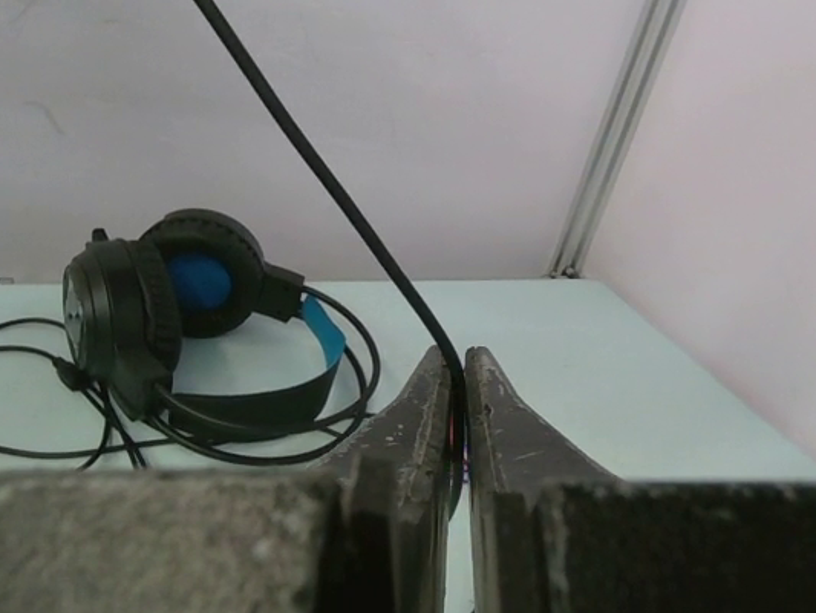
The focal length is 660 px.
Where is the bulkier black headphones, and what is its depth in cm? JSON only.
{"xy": [167, 287], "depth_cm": 42.9}
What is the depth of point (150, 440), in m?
0.418
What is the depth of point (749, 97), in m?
0.677
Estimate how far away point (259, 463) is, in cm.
41.9
